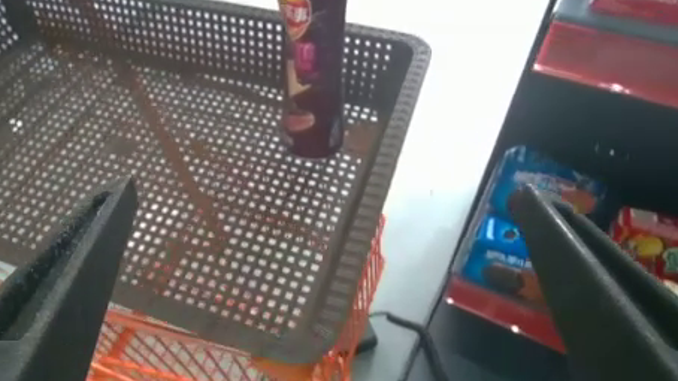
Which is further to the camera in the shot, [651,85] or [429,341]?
[429,341]

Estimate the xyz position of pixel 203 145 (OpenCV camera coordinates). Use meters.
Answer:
(-0.138, -0.045, 0.488)

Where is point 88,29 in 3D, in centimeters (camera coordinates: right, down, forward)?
(-29.8, -19.3, 56.4)

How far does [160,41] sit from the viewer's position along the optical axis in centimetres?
55.1

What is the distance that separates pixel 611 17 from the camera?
1.390 ft

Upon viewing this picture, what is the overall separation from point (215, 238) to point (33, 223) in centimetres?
17.3

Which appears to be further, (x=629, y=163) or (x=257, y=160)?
(x=629, y=163)

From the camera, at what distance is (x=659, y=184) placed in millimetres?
718

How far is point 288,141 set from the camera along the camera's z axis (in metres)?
0.460

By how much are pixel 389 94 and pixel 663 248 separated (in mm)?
469

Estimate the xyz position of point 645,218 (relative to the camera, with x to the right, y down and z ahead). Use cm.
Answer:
(41.7, 4.1, 71.1)

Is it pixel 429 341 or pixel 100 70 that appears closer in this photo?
pixel 100 70

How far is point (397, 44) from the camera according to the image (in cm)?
49.3

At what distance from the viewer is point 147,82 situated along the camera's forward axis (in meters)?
0.545

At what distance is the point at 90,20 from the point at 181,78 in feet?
0.436

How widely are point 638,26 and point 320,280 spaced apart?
319 millimetres

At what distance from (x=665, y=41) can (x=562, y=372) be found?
2.673 ft

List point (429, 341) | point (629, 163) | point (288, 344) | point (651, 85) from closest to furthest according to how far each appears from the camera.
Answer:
point (288, 344)
point (651, 85)
point (629, 163)
point (429, 341)

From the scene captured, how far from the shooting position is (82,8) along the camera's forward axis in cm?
55.0

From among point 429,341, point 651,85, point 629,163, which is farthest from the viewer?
point 429,341

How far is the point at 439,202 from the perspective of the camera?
1.412m

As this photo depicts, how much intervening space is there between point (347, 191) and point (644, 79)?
25.3cm

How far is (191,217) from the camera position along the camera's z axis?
43.2 centimetres
